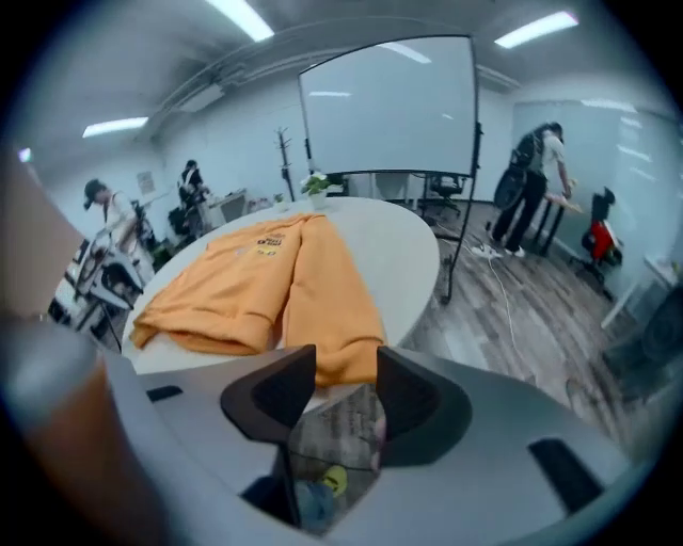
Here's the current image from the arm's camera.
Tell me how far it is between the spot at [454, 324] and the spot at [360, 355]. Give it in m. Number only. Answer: 1.060
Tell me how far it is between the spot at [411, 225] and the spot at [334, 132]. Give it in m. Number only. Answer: 1.057
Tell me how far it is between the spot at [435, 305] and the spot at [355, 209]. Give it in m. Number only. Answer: 0.902
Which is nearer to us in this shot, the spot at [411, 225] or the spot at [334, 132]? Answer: spot at [411, 225]
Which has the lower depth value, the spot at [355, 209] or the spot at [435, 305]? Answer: spot at [355, 209]
